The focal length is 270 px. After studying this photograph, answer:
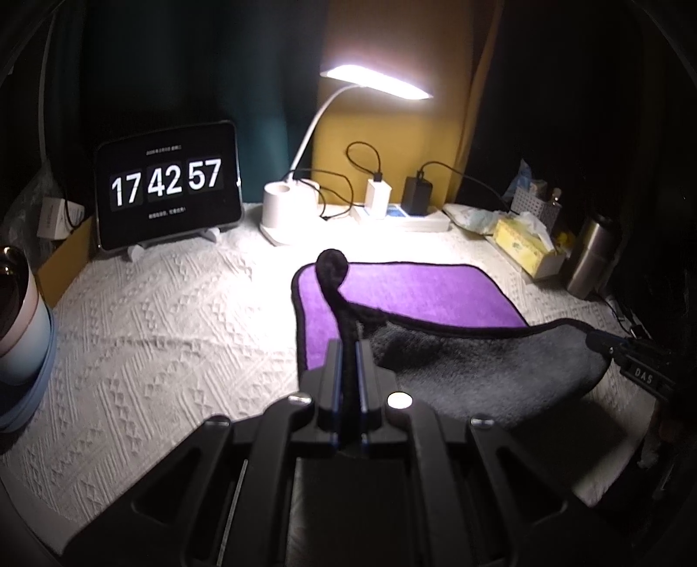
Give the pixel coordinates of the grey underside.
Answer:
[479, 362]

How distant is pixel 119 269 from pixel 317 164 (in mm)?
385

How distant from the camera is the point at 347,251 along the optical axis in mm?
399

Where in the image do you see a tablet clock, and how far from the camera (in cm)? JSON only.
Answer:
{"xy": [168, 196], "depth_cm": 33.3}

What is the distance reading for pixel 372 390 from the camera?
8.3 centimetres

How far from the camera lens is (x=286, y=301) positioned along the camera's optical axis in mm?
300

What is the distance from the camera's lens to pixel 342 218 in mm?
485

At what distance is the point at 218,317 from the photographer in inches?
10.35

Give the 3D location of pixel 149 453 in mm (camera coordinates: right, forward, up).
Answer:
(-157, 133, -136)

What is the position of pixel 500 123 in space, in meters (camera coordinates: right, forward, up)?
(0.353, 0.460, 0.363)

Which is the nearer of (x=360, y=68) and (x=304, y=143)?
(x=360, y=68)

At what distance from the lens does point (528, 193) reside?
0.493 metres

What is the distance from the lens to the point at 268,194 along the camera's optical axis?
378mm

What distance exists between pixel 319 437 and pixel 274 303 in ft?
0.782

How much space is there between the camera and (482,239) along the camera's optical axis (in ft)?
1.697

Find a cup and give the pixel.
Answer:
(18,323)

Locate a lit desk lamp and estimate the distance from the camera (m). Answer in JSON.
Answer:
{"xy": [288, 205], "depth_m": 0.392}

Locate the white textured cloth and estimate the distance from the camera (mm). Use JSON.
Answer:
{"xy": [174, 314], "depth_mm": 252}

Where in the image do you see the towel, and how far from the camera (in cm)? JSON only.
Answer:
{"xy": [418, 297], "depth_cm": 33.1}

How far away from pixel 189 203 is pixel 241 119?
0.165 metres

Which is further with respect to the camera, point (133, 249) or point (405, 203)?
point (405, 203)

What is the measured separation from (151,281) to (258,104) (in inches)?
12.62
